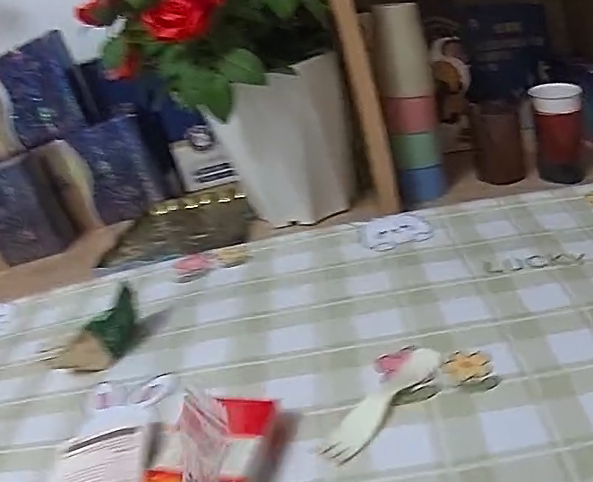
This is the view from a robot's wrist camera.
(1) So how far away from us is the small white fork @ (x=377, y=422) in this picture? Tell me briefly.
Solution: About 0.305 m.
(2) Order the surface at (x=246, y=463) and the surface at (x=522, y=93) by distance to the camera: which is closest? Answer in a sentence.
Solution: Pretty sure it's the surface at (x=246, y=463).
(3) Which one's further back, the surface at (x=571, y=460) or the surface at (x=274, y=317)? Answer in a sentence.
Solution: I'd go with the surface at (x=274, y=317).
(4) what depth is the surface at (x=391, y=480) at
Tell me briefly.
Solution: Maybe 0.269 m.
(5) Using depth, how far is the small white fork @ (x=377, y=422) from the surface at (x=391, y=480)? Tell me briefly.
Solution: Approximately 0.042 m.
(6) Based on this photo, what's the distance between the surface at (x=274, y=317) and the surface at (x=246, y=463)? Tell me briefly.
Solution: Close to 0.178 m.
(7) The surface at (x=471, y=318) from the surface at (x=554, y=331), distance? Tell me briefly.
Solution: Close to 0.062 m.
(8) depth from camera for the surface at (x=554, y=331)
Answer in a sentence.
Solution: The camera is 0.354 m from the surface at (x=554, y=331).
